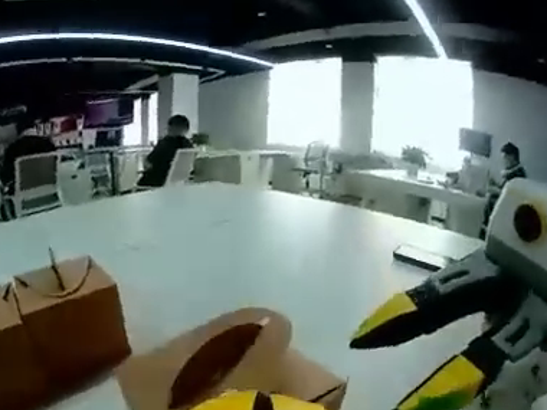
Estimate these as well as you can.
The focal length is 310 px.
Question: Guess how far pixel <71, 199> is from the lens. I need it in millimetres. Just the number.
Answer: 2562

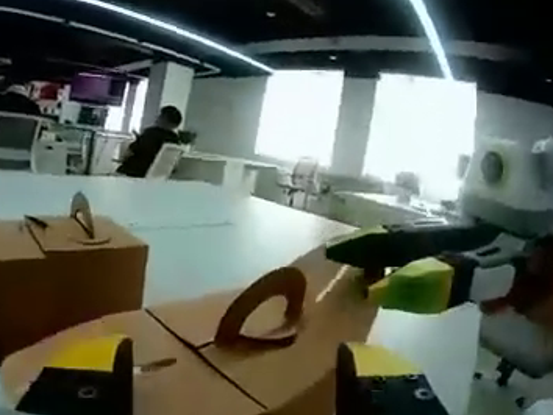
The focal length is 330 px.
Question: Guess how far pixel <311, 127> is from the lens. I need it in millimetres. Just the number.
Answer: 4872

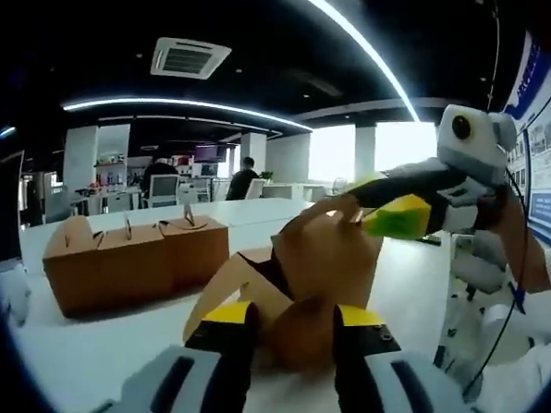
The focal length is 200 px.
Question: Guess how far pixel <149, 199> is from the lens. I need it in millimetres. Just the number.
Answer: 2230

